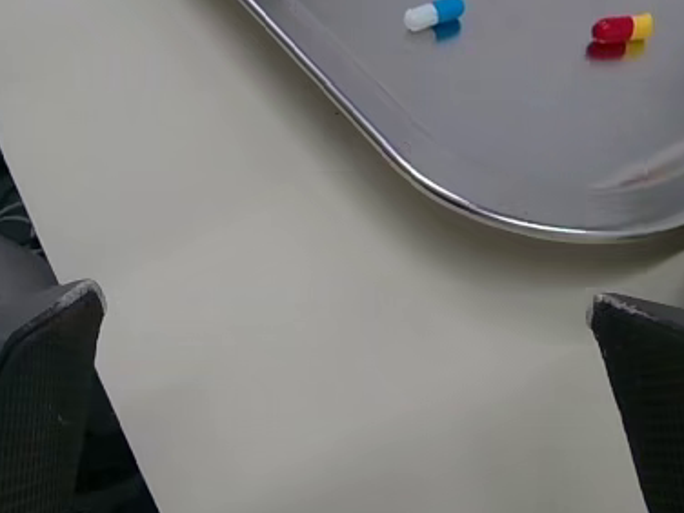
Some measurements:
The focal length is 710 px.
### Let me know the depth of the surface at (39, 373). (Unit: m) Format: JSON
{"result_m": 0.076}

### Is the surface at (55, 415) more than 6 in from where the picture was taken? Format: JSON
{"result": false}

